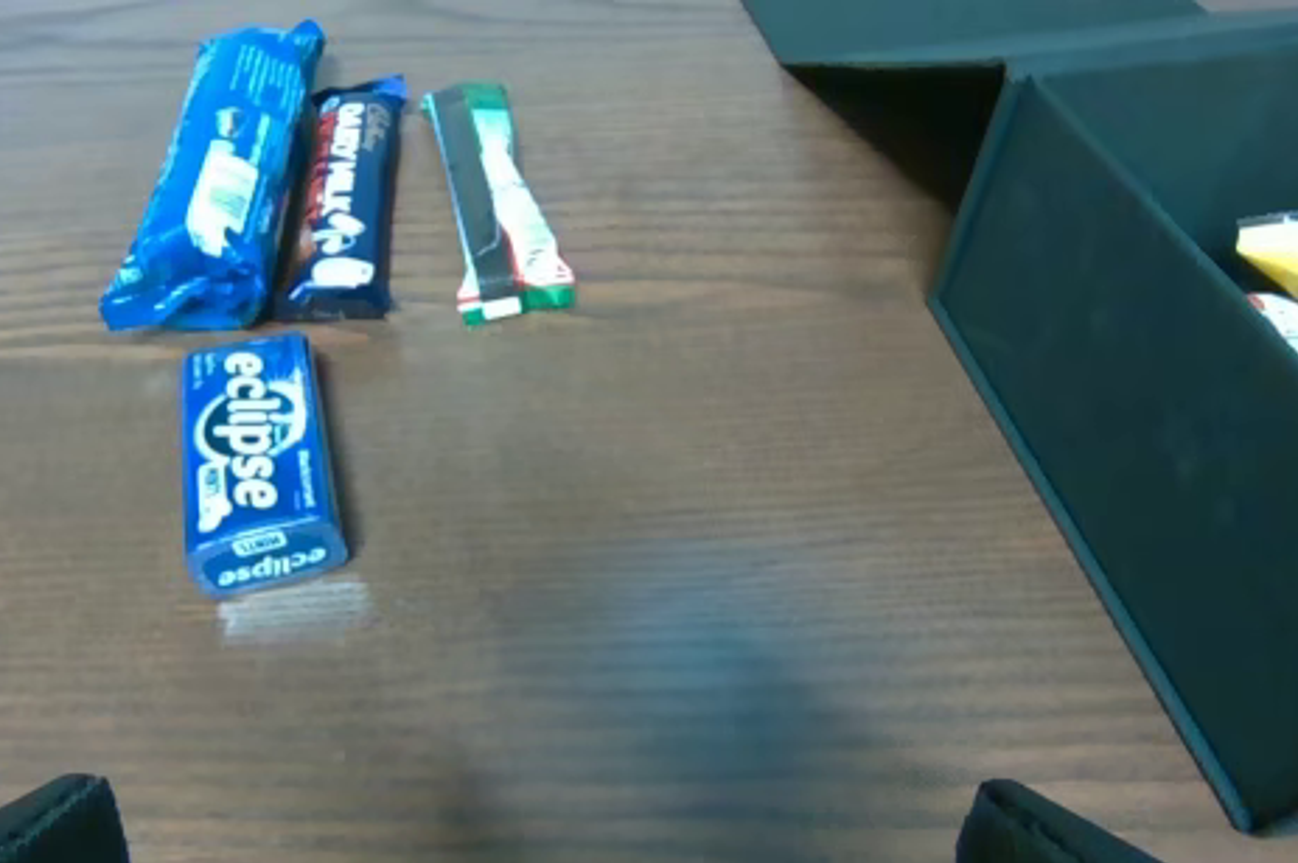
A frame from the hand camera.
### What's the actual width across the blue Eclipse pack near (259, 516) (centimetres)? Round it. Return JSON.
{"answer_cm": 4}

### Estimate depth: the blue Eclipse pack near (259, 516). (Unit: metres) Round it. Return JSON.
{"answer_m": 0.23}

